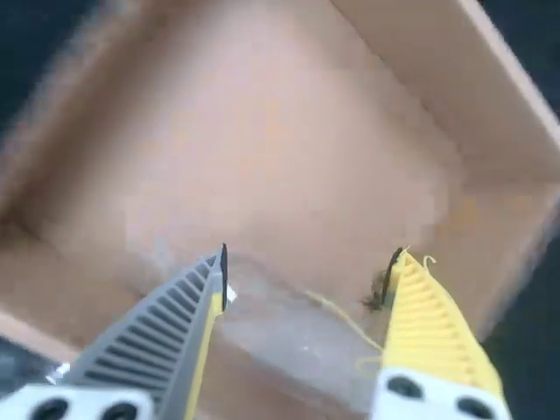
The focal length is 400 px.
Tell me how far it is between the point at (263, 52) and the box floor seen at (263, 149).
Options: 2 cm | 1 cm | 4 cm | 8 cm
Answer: 4 cm
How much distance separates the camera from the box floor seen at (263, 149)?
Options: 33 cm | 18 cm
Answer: 18 cm
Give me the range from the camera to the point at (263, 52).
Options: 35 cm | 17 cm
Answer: 17 cm
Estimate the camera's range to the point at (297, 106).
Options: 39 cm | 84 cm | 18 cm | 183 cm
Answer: 18 cm
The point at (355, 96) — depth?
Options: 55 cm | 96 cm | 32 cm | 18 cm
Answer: 18 cm
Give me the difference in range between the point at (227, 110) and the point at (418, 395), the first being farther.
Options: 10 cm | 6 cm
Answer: 10 cm
